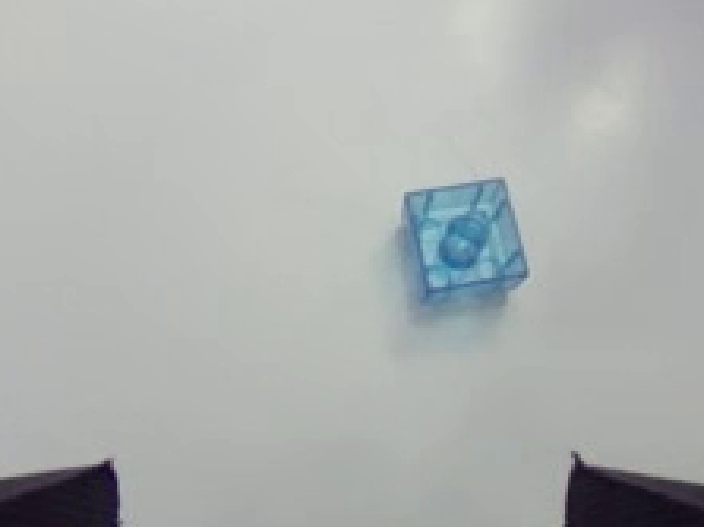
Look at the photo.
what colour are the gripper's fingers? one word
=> black
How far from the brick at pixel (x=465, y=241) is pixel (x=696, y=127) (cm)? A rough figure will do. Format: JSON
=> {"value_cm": 11}
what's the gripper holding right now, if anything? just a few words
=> nothing, it's empty
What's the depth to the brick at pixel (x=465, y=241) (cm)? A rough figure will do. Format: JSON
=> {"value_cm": 21}
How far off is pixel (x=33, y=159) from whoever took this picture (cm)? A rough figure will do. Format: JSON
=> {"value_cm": 24}
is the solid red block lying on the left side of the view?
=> no, the block is see-through blue and sits right of centre.
